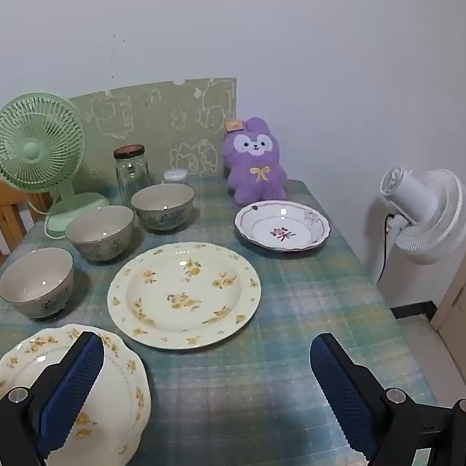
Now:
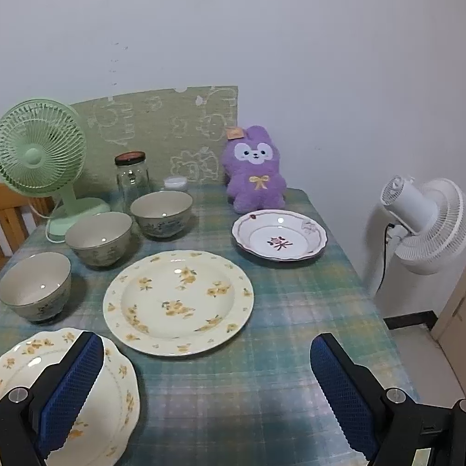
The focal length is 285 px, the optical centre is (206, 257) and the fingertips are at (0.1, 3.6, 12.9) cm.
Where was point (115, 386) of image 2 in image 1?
[124, 382]
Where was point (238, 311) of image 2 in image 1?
[245, 301]
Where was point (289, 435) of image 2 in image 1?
[303, 426]
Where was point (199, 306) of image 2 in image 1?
[205, 298]
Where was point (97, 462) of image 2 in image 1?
[110, 461]
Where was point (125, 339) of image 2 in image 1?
[132, 333]
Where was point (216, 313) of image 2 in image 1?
[223, 305]
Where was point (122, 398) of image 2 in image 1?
[132, 394]
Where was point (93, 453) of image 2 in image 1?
[104, 452]
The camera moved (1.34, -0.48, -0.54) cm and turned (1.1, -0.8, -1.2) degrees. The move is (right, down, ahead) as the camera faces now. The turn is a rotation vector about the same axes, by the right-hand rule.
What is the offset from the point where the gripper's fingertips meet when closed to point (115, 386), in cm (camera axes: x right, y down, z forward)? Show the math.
In image 1: (124, 382)
Lens distortion: too large to triangulate
Depth by eye ~ 28.3 cm
Right of the camera ~ -10.1 cm
Down from the camera ~ 14.4 cm
Offset = (right, down, depth) - fingertips = (-10.1, 14.4, 28.3) - (0.1, 3.6, 12.9) = (-10.2, 10.8, 15.4) cm
Between the fingers? no
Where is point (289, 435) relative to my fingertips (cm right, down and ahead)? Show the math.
In image 1: (303, 426)
Lens distortion: too large to triangulate
Depth by eye ~ 24.2 cm
Right of the camera ~ 8.5 cm
Down from the camera ~ 18.2 cm
Offset = (right, down, depth) - fingertips = (8.5, 18.2, 24.2) - (0.1, 3.6, 12.9) = (8.4, 14.6, 11.3) cm
Between the fingers? no
